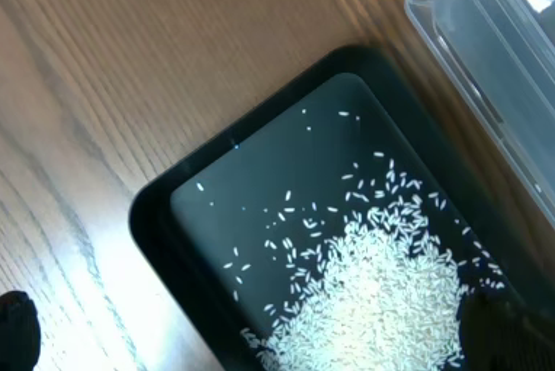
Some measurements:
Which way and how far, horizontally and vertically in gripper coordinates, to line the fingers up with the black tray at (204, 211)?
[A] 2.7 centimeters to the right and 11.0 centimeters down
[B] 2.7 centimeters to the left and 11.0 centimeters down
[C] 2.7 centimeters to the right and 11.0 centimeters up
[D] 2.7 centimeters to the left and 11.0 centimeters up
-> B
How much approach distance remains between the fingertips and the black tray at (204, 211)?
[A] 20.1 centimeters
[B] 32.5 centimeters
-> A
